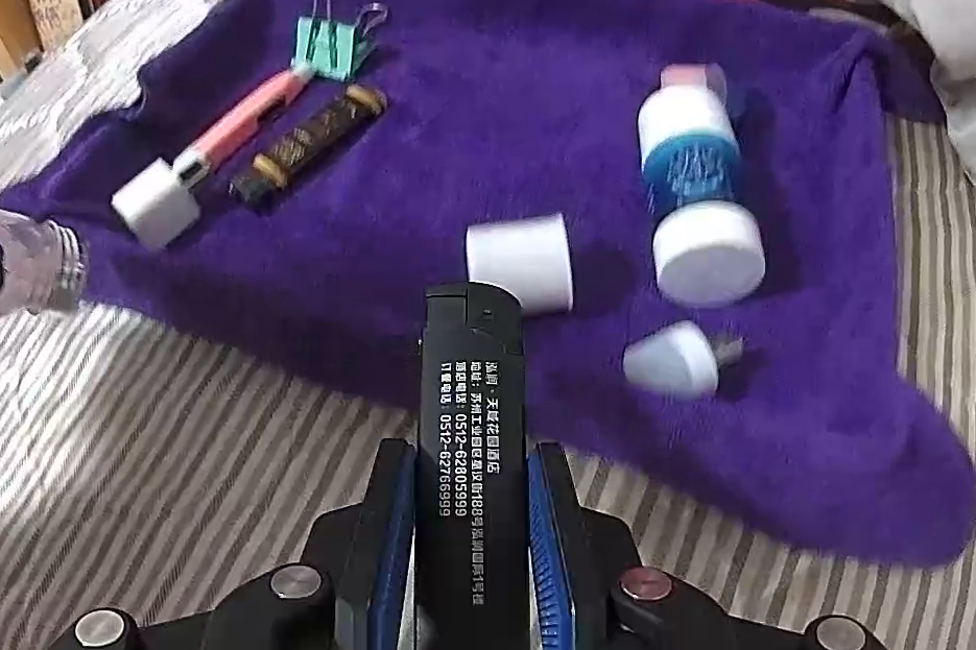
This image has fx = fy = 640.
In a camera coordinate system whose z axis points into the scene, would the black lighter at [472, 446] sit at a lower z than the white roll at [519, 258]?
Yes.

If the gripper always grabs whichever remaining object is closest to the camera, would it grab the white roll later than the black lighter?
Yes.

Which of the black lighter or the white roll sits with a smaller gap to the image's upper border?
The white roll.

